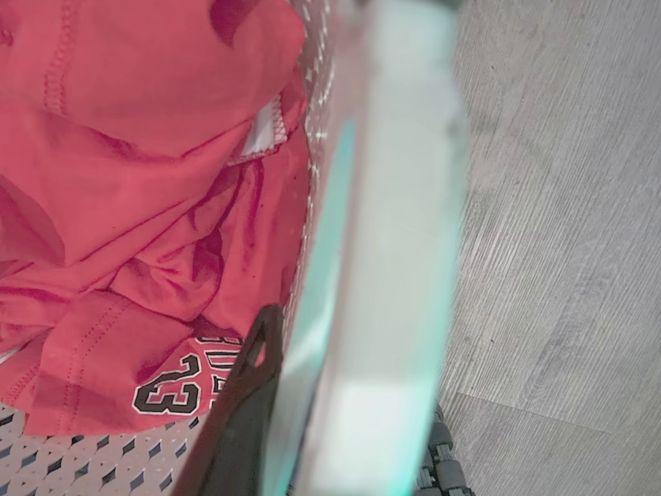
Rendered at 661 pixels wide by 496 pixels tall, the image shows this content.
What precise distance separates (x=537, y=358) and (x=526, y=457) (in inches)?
4.73

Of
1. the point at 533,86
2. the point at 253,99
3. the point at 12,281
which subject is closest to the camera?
the point at 253,99

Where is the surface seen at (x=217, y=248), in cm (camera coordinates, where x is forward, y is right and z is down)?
(20.3, -6.1, 0.0)

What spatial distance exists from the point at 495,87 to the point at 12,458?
470 millimetres

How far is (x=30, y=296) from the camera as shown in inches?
7.16

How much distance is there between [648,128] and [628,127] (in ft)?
0.065

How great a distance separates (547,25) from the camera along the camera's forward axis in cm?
38.6

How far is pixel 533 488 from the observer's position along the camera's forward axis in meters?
0.470

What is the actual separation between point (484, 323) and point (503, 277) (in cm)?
5.3

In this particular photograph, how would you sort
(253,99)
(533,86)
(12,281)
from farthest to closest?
(533,86) > (12,281) > (253,99)

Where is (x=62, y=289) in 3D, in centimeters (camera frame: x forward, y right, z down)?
(17.9, -13.3, 2.1)

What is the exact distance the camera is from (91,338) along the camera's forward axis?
7.18 inches

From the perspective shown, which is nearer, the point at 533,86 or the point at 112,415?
the point at 112,415

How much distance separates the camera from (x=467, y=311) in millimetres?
435

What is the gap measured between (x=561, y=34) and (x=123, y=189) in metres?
0.425

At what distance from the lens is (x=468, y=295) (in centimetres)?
43.3

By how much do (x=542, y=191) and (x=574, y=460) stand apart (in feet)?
1.017

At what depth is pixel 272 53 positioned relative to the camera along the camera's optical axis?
0.135m

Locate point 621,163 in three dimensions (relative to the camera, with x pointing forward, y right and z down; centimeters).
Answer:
(41.3, 28.9, -8.4)

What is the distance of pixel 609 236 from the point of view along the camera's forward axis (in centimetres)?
42.7

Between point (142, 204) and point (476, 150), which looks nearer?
point (142, 204)

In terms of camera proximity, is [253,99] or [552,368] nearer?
[253,99]

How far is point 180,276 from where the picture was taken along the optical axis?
18.9 cm
